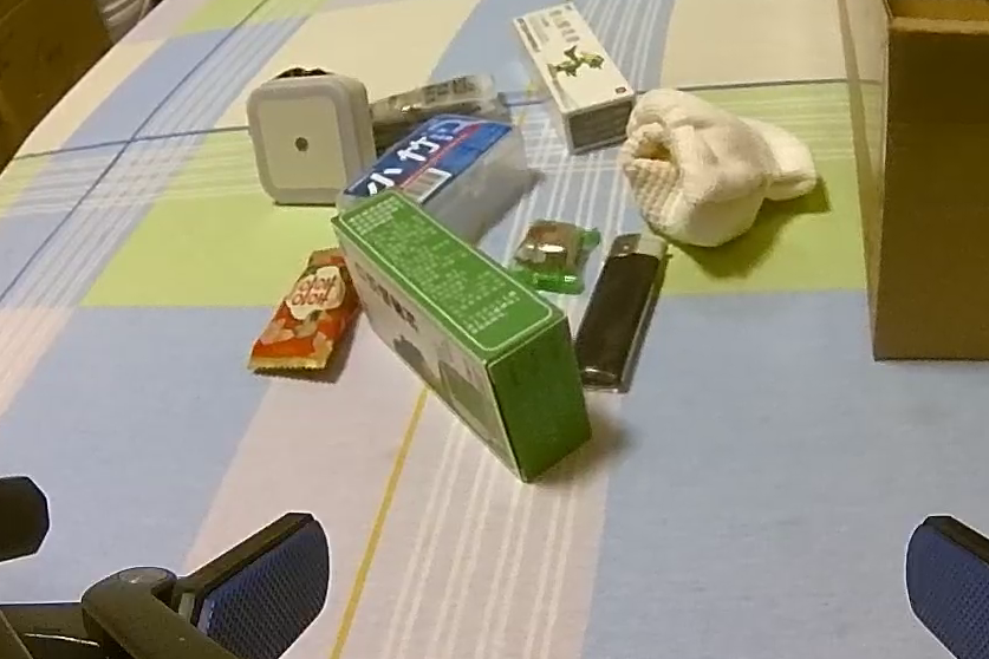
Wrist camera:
Considering only horizontal position, should the red sweet wrapper be moved right or left to be centred in the frame? right
Locate the red sweet wrapper first; is the black lighter on its left or right side in the image? right
For a robot that picked up the white rolled sock, which way would it carry it to reach the green rectangular carton at (462, 315), left or right in the frame? left
Identify the direction, left or right, in which the checked cloth at (740, 428) must move to be horizontally centred in the picture. left
